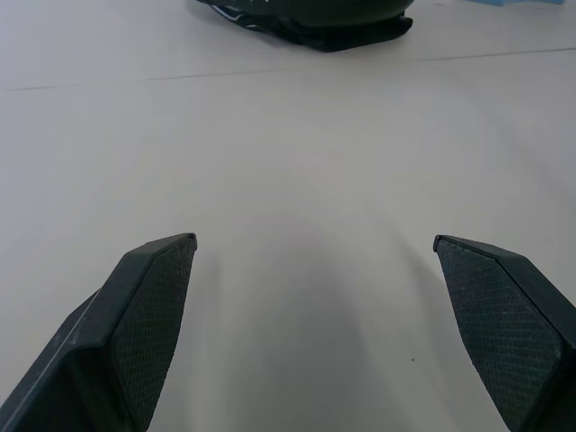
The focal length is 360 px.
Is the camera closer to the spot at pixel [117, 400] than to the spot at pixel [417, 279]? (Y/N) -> Y
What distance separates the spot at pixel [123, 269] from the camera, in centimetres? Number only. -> 7.1
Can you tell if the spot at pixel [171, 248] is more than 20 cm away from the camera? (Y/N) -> N
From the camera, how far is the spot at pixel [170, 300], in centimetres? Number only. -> 8.1
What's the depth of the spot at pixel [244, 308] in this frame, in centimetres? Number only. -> 11.9
